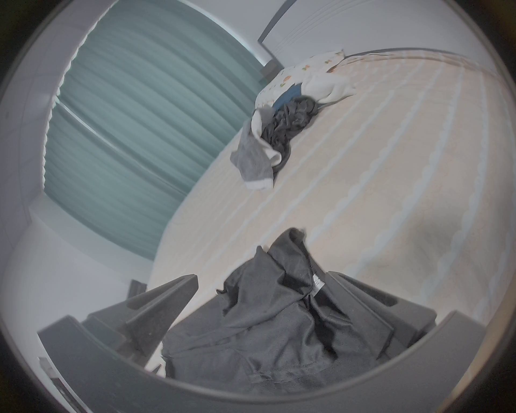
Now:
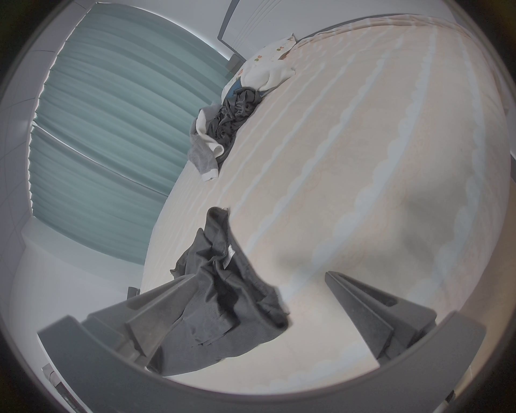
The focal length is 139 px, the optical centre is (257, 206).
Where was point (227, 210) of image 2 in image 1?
[303, 232]
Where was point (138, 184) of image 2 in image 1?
[156, 178]
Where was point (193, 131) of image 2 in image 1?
[248, 133]
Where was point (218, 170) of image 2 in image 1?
[272, 180]
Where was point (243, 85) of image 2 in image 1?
[303, 93]
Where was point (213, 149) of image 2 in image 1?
[270, 157]
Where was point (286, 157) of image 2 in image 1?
[379, 186]
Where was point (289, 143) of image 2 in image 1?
[379, 172]
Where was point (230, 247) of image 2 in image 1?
[315, 276]
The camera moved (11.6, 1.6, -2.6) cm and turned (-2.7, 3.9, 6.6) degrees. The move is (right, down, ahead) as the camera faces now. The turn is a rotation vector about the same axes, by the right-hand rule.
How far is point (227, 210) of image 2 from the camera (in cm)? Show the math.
Same point in image 1: (303, 232)
Lens distortion: small
Without the rotation = (303, 232) rotated by (2.7, -3.9, -6.6) degrees = (295, 220)
Shift in x = 295 - 227 = 68 px
Pixels from centre = 295 - 257 = 38 px
Depth = (focal length * move right - pixels from centre * move ahead) / shift = (139 * 11.6 - 38 * (-2.6)) / 68 = (1612.4 - (-98.8)) / 68 = 1711.2 / 68 = 25.2 cm
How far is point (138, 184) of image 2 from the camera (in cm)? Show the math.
Same point in image 1: (156, 178)
Lens distortion: too large to triangulate
Depth: about 137.4 cm
